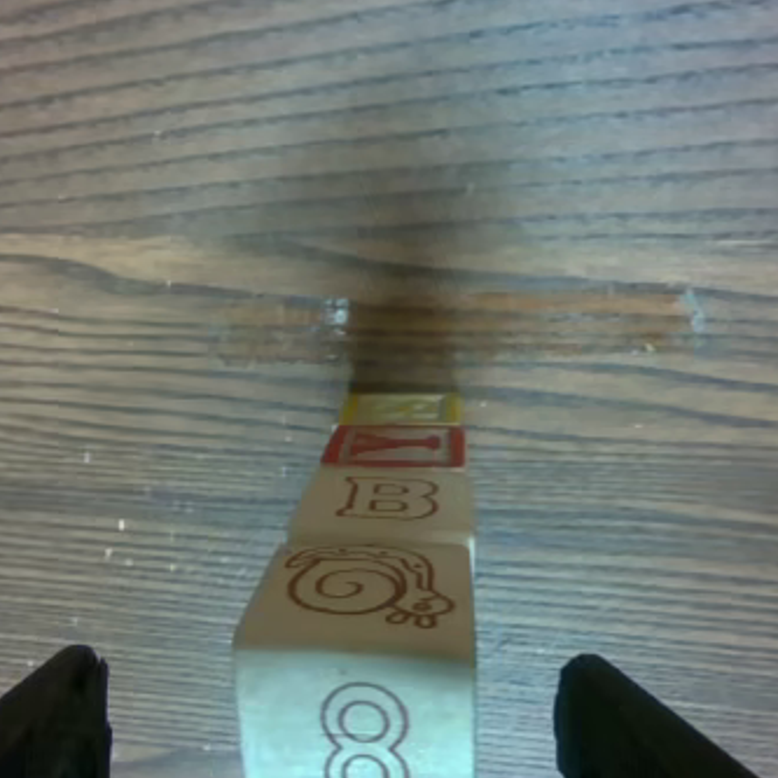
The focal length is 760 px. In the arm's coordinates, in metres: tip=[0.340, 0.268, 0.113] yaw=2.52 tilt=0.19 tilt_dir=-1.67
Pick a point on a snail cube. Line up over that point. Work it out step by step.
Snail cube: at (353, 641)
Going straight down, the gripper lands at: (349, 691)
Error right in the image ≈ 0.001 m
Error up in the image ≈ 0.008 m
Image right, in the arm's axes = (cos(yaw), sin(yaw)) = (cos(2.52), sin(2.52)) = (-0.813, 0.582)
Image up, in the arm's axes = (-sin(yaw), cos(yaw)) = (-0.582, -0.813)
Move = error right · image right + error up · image up = 0.001 · (-0.813, 0.582) + 0.008 · (-0.582, -0.813) = (-0.005, -0.006) m
Target = tip + move = (0.340, 0.268) + (-0.005, -0.006) = (0.335, 0.262) m
Length of the move = √((-0.005)² + (-0.006)²) = 0.008 m
Lined up already (within 0.02 m)? 0.008 < 0.02, so yes
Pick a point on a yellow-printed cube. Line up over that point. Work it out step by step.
Yellow-printed cube: at (374, 407)
Going straight down, the gripper lands at: (349, 691)
Error right in the image ≈ -0.004 m
Error up in the image ≈ 0.009 m
Image right, in the arm's axes = (cos(yaw), sin(yaw)) = (cos(2.52), sin(2.52)) = (-0.813, 0.582)
Image up, in the arm's axes = (-sin(yaw), cos(yaw)) = (-0.582, -0.813)
Move = error right · image right + error up · image up = -0.004 · (-0.813, 0.582) + 0.009 · (-0.582, -0.813) = (-0.002, -0.010) m
Target = tip + move = (0.340, 0.268) + (-0.002, -0.010) = (0.338, 0.258) m
Length of the move = √((-0.002)² + (-0.010)²) = 0.010 m
Lined up already (within 0.02 m)? 0.010 < 0.02, so yes
